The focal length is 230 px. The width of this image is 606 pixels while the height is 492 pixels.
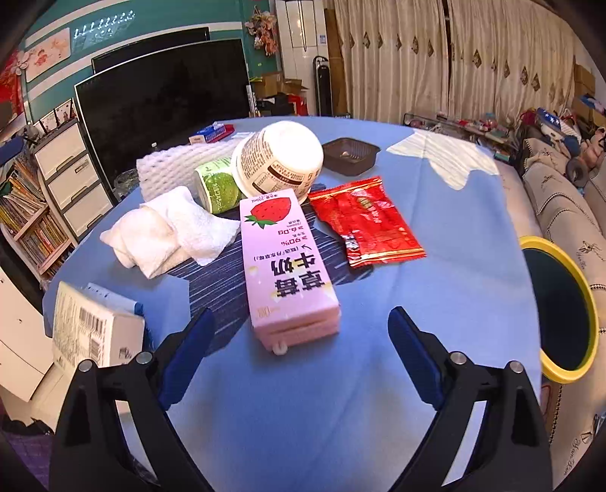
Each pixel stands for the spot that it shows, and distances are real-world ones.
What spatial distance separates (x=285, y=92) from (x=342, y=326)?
238.0cm

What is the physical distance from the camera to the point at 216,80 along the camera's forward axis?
1464 millimetres

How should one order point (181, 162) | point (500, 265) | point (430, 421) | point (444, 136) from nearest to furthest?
point (430, 421) → point (500, 265) → point (181, 162) → point (444, 136)

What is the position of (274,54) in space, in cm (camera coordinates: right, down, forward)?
(-28.1, -213.4, 189.9)

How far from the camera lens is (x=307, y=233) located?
0.511 ft

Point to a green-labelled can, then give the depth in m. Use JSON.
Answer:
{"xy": [217, 186], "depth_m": 0.212}

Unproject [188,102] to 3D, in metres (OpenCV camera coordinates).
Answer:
(-0.857, -1.116, 1.386)

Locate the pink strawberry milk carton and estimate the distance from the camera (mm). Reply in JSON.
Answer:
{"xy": [286, 265], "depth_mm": 139}

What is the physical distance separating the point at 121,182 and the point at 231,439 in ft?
5.149

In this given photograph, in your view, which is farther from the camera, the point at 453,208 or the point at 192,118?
the point at 192,118

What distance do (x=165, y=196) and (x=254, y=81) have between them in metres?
2.128

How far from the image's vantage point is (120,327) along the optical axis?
104 mm

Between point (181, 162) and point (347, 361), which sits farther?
point (181, 162)

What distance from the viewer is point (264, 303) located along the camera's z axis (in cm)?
12.3

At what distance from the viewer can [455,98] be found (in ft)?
5.767

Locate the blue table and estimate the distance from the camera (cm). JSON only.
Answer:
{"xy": [435, 287], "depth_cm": 15.7}

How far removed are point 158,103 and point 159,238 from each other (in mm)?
1676

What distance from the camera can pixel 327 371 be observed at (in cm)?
12.6

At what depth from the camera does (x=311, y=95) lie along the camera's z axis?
83.70 inches

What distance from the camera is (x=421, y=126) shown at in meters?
1.952
